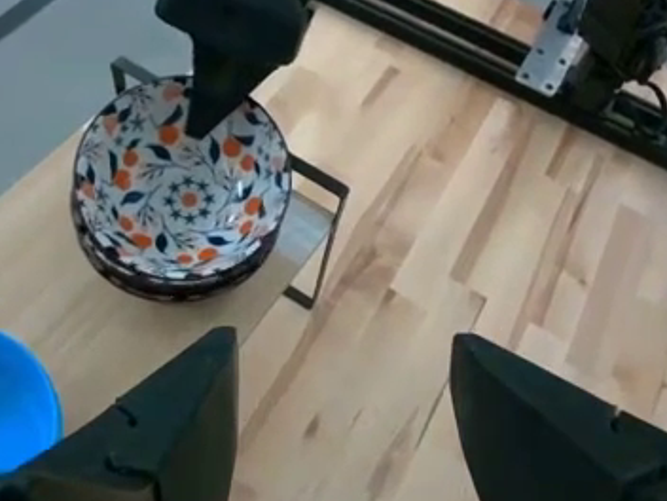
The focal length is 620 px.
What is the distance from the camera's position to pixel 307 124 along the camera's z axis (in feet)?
2.887

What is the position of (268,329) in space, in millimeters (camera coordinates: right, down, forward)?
(-71, 85, 658)

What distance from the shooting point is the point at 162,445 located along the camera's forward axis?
64 millimetres

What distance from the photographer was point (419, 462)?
59.0 cm

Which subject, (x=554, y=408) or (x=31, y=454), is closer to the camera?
(x=554, y=408)

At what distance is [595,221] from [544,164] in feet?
0.368

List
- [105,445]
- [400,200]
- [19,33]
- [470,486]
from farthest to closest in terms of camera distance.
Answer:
[19,33]
[400,200]
[470,486]
[105,445]

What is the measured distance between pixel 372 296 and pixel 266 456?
22.8 centimetres

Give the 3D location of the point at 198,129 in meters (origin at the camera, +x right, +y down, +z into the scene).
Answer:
(-0.084, -0.074, 0.373)

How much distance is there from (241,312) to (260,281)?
0.034 meters

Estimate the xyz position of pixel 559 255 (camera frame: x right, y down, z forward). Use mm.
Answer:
(297, 6, 827)

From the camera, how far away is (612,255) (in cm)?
84.8

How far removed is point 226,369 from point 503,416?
4.0 cm

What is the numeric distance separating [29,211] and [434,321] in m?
0.453

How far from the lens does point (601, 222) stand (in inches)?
34.75

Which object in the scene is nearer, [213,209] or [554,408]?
[554,408]

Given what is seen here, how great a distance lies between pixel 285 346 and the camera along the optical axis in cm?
65.2

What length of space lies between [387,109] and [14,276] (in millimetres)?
652

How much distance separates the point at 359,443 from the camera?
0.605 m

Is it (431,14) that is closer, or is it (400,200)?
(400,200)

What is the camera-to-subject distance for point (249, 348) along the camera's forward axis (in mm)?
640

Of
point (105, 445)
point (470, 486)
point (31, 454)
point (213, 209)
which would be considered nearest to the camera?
point (105, 445)

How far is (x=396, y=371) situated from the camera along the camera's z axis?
2.181ft
